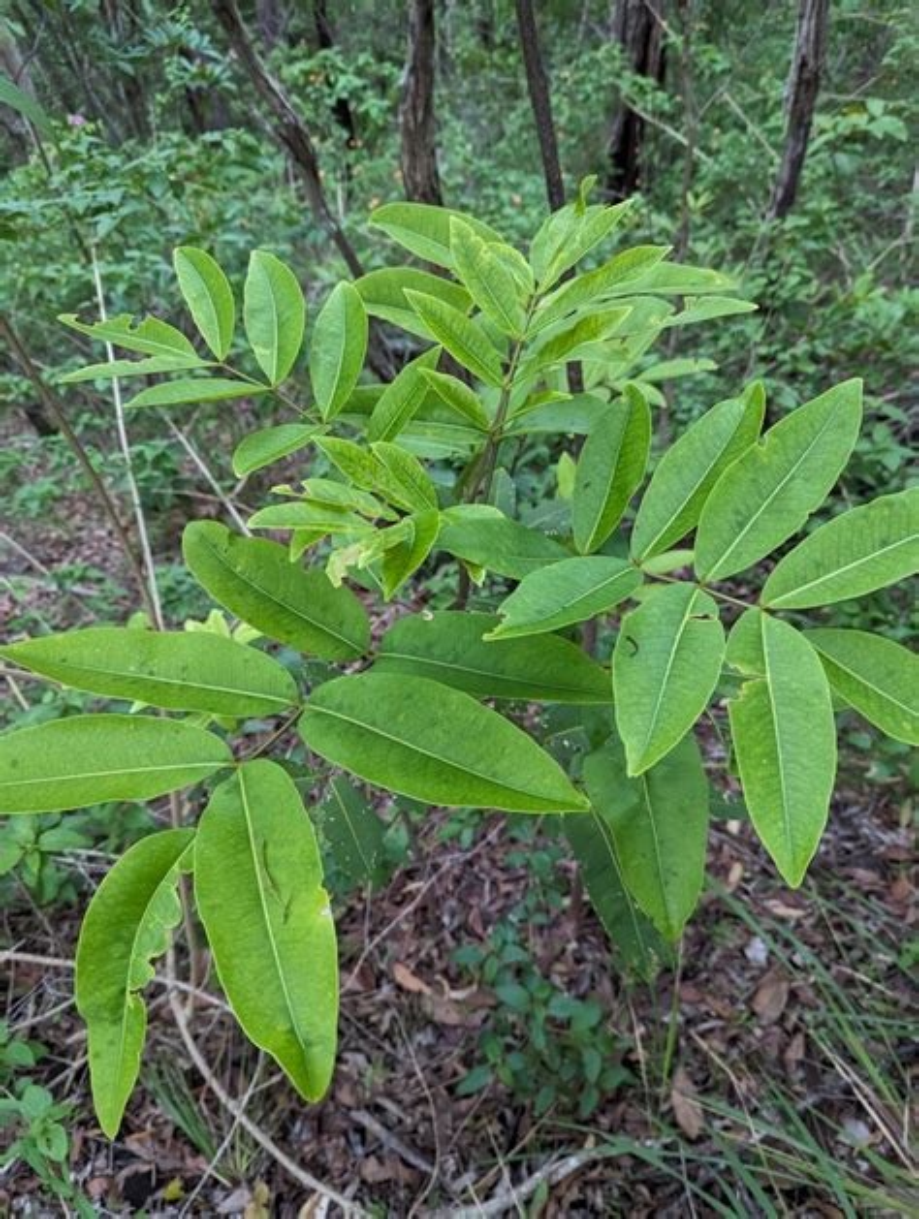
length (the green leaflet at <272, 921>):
7.5 centimetres
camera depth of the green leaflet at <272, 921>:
19.2 centimetres
